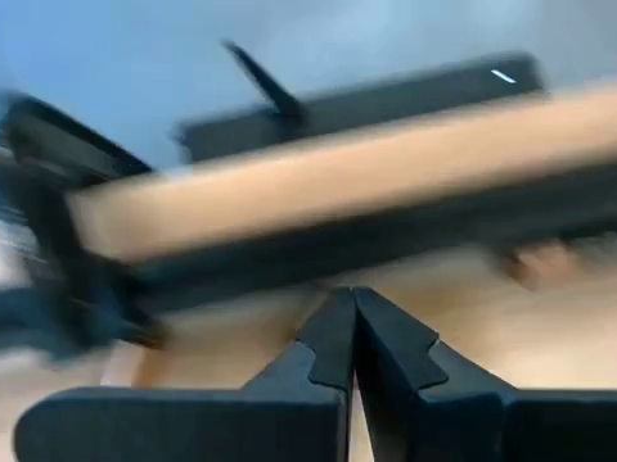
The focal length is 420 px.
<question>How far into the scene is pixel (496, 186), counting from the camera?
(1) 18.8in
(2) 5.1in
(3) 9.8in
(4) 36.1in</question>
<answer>(2) 5.1in</answer>
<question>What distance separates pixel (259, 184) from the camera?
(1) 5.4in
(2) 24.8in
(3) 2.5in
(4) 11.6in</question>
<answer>(1) 5.4in</answer>
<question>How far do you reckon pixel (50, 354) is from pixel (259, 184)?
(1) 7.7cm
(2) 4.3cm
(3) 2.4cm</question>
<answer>(1) 7.7cm</answer>
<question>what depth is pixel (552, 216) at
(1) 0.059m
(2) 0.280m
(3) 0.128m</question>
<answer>(3) 0.128m</answer>
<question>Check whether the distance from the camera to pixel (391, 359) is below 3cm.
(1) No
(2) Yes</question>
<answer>(1) No</answer>
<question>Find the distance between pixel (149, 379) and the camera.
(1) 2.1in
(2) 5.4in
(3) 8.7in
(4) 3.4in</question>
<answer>(2) 5.4in</answer>
